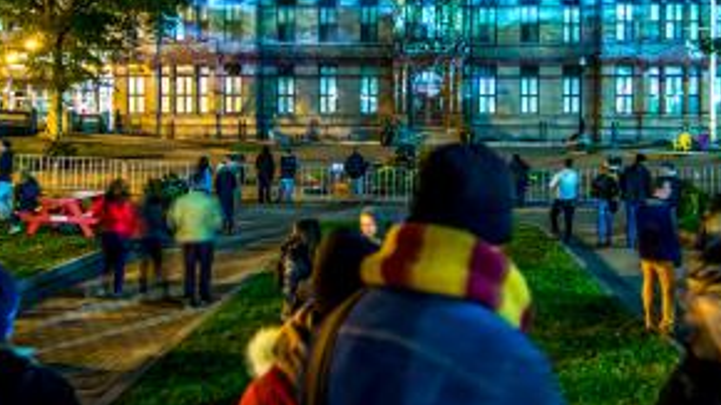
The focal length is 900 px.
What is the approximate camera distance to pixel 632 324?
11120mm

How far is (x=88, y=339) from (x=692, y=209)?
519 inches

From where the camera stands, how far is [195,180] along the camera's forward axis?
21.1m

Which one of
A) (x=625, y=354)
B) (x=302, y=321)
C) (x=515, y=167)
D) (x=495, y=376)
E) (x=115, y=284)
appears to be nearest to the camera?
(x=495, y=376)

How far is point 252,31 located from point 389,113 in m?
8.95

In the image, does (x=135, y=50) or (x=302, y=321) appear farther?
(x=135, y=50)

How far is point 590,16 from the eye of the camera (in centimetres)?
4969

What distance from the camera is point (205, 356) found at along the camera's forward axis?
9921 millimetres

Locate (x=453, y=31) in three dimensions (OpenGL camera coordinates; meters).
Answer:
(5.11, 9.36, -48.05)

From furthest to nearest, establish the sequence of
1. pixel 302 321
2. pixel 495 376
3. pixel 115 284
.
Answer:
pixel 115 284, pixel 302 321, pixel 495 376

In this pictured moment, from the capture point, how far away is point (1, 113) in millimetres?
51305

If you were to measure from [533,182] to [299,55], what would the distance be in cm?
2355

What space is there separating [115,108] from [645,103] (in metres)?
30.2

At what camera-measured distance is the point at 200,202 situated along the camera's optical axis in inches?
507

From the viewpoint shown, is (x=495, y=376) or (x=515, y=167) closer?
(x=495, y=376)

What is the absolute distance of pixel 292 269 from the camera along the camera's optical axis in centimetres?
980

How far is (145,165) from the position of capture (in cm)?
3057

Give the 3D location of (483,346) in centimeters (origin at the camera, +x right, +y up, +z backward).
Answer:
(25, -29, -184)

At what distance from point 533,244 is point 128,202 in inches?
336

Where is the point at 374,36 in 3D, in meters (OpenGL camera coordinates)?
(0.83, 9.48, -50.38)

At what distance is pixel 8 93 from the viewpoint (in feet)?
197

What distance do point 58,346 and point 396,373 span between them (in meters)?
9.53
